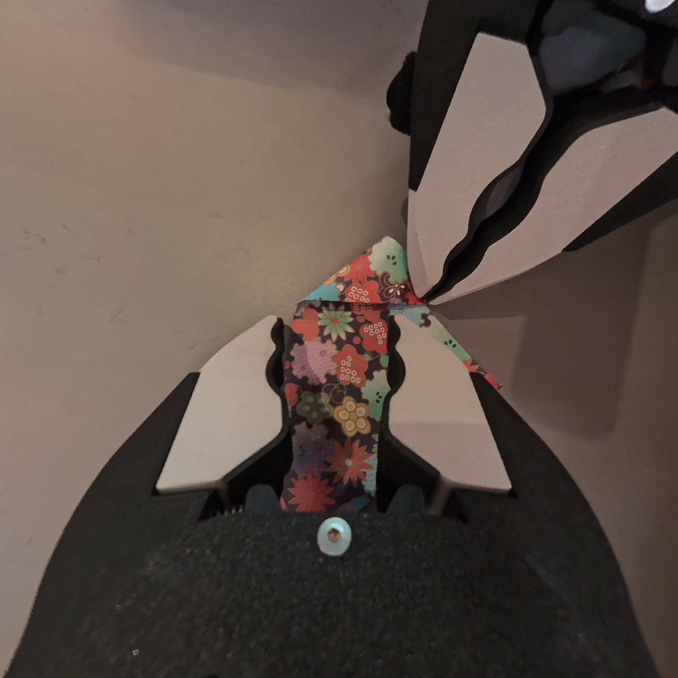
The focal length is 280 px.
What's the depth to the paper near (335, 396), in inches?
5.7
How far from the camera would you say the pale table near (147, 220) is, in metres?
0.159
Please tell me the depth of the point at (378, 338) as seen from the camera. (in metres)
0.148
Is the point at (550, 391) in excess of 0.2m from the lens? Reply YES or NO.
NO.
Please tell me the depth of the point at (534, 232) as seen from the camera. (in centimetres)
10.0
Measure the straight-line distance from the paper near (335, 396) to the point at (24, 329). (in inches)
6.8
